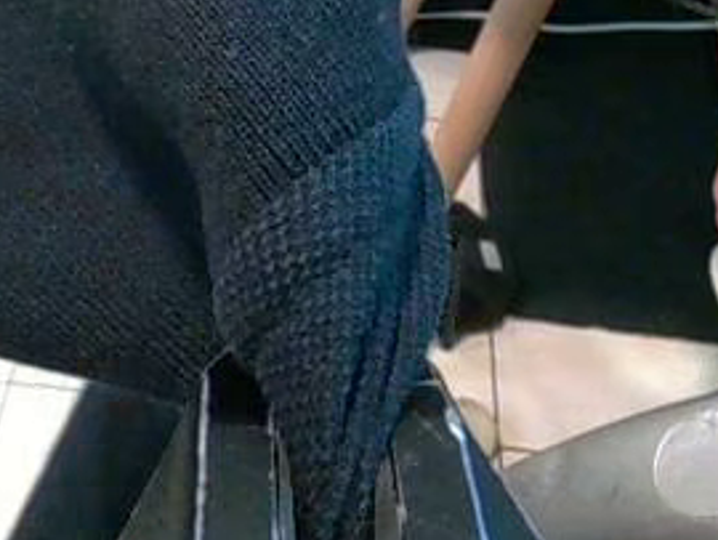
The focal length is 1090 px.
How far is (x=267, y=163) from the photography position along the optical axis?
8.7 cm

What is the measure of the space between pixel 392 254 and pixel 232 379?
0.051 feet

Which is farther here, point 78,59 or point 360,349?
point 78,59

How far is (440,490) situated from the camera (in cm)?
7.6

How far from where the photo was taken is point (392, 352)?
0.272 feet

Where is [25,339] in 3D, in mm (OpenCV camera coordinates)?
(-36, 8, 114)

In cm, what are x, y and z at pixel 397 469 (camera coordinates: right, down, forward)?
(0.3, 1.4, 7.7)

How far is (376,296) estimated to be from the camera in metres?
0.08

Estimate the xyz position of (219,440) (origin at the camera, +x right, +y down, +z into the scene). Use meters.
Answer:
(-0.010, 0.012, 0.077)

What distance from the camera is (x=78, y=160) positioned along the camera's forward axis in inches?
4.48

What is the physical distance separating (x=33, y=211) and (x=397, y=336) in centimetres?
5.0

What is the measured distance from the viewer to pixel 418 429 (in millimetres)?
80

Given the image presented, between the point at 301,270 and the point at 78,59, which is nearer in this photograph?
the point at 301,270

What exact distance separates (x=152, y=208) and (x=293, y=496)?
0.04 meters

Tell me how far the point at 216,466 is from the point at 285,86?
33 millimetres

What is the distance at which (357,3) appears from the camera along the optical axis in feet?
0.31

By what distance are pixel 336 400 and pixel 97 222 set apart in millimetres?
44

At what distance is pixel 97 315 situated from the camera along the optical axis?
11.1 cm

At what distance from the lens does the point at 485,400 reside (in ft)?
4.20

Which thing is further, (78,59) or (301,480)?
(78,59)
